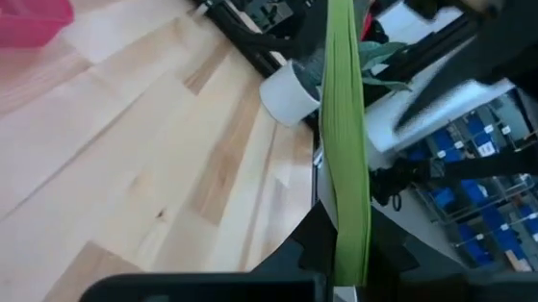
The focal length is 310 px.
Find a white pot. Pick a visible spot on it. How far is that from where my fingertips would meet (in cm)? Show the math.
Where the fingertips would meet: pixel (339, 212), depth ≈ 11.0 cm
White pot: pixel (291, 101), depth ≈ 53.4 cm
Forward = object depth − fingertip depth = 53.4 − 11.0 = 42.4 cm
Right of the fingertips ≈ -4.3 cm
Down from the fingertips ≈ -11.5 cm
Distance = √(forward² + right² + down²) = √(42.4² + (-4.3)² + (-11.5)²) = 44.1 cm
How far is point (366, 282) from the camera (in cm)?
7.6
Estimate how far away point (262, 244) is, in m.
0.352
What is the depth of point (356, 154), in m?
0.079
